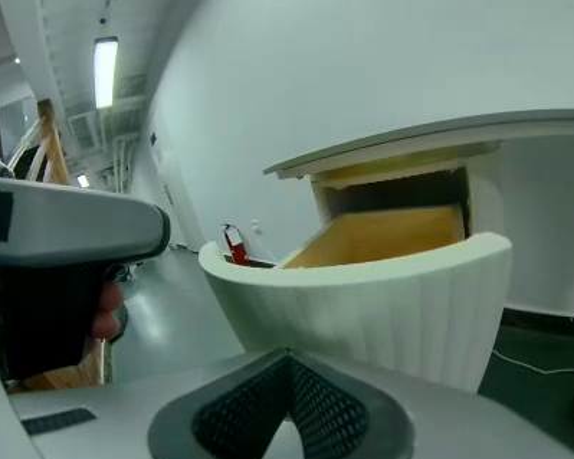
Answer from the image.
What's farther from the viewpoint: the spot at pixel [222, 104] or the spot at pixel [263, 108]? spot at pixel [222, 104]
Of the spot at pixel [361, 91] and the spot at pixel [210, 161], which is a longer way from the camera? spot at pixel [210, 161]
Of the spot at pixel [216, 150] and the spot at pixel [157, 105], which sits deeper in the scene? spot at pixel [157, 105]
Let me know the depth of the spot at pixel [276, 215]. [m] 1.39
